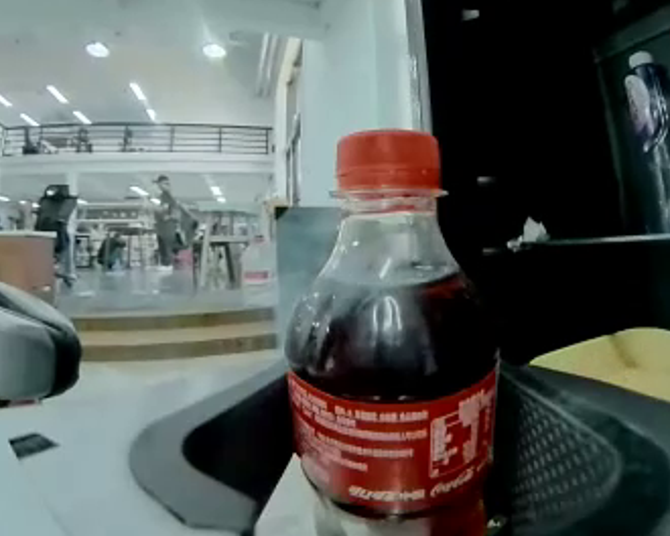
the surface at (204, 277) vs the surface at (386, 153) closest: the surface at (386, 153)
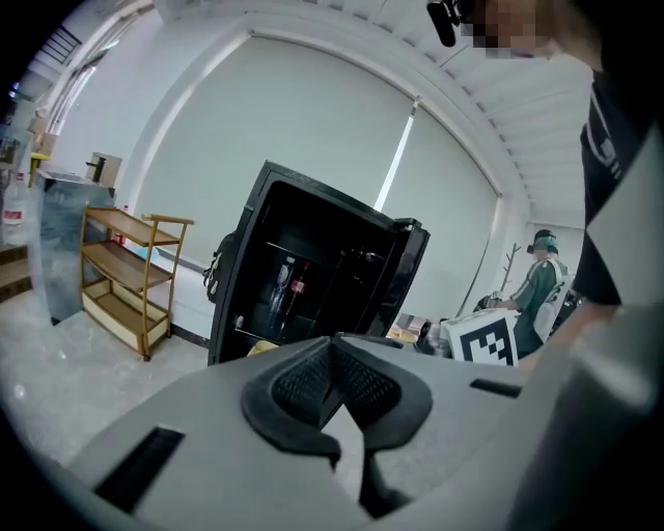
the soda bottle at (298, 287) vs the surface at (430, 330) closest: the surface at (430, 330)
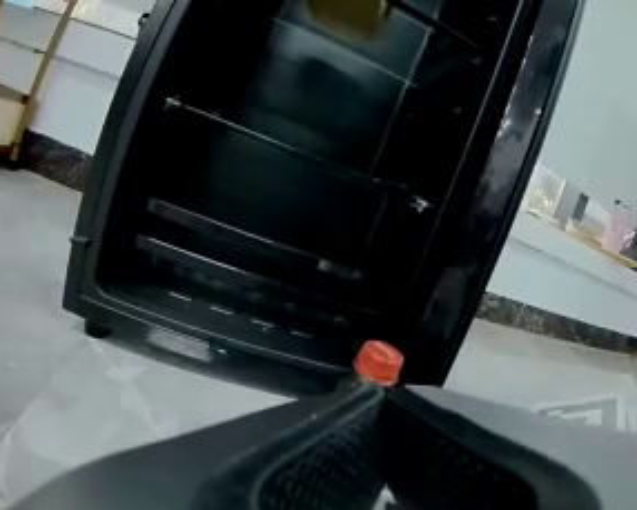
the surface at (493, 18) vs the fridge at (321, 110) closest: the surface at (493, 18)
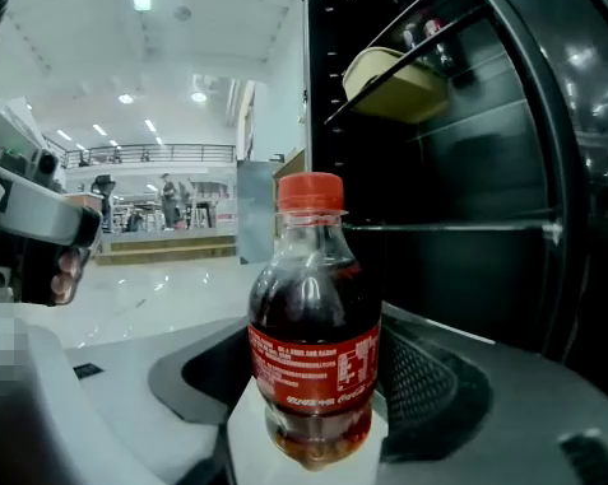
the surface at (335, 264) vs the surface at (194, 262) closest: the surface at (335, 264)
